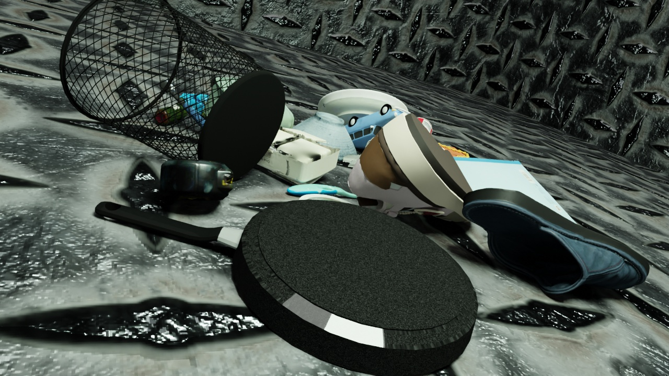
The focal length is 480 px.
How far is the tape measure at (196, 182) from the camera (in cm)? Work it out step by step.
Edge pixels: (160, 177), (233, 182)
Actual size parallel to the image plane ≈ 7.5 cm
Apparent size = √((233 - 160)² + (182 - 177)²) = 73 px
Distance from the camera = focal length × actual size / apparent size = 480 × 7.5 / 73 = 49.3 cm
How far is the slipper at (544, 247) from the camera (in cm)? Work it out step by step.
Edge pixels: (464, 196), (638, 284)
Actual size parallel to the image plane ≈ 23.6 cm
Apparent size = √((638 - 464)² + (284 - 196)²) = 195 px
Distance from the camera = focal length × actual size / apparent size = 480 × 23.6 / 195 = 58.1 cm
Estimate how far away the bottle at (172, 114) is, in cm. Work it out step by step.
Edge pixels: (154, 121), (186, 110)
Actual size parallel to the image plane ≈ 5.2 cm
Apparent size = √((186 - 154)² + (121 - 110)²) = 34 px
Distance from the camera = focal length × actual size / apparent size = 480 × 5.2 / 34 = 73.4 cm
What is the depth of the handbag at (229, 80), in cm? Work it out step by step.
Edge pixels: (206, 104), (294, 118)
Actual size parallel to the image plane ≈ 14.7 cm
Apparent size = √((294 - 206)² + (118 - 104)²) = 89 px
Distance from the camera = focal length × actual size / apparent size = 480 × 14.7 / 89 = 79.3 cm
